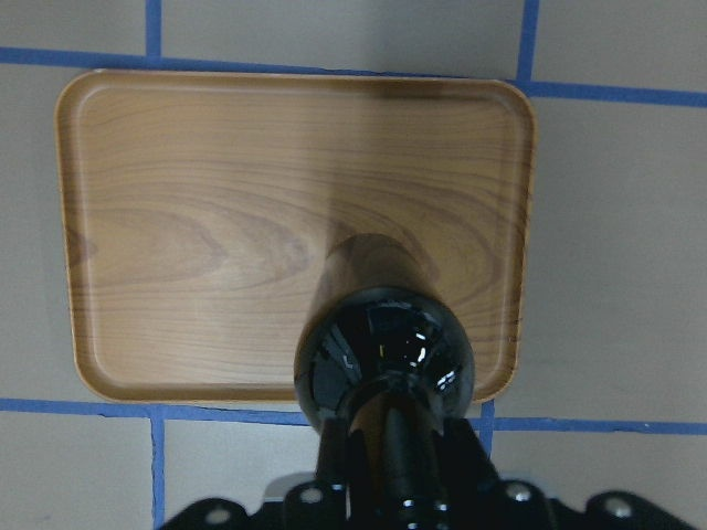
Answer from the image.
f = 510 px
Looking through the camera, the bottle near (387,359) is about 18.0 cm away.
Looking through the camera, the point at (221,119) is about 33.4 cm away.
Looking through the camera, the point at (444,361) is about 18.7 cm away.
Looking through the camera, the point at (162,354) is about 36.2 cm away.
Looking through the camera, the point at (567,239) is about 36.0 cm away.
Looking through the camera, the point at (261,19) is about 32.5 cm away.
